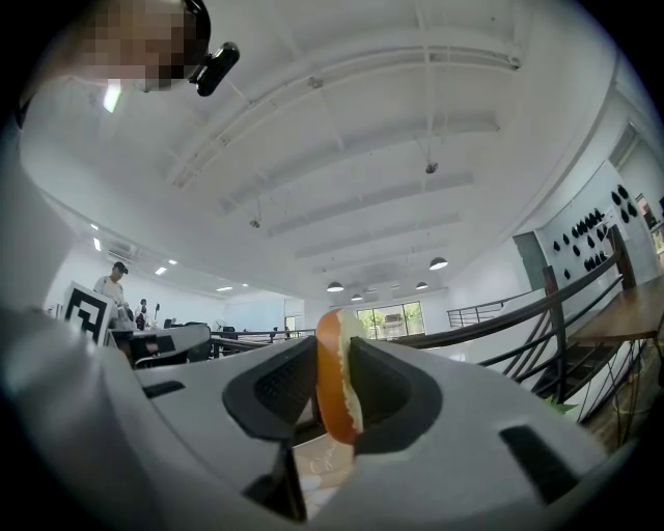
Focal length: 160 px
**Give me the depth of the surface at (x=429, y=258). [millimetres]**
5726mm

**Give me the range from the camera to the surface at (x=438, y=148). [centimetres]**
210.7cm

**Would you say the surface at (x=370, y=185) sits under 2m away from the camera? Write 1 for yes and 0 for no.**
0

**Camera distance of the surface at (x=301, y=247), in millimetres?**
5124mm

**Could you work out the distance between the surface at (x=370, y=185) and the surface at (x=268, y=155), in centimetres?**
202.2cm

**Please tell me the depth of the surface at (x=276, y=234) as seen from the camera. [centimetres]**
422.1cm

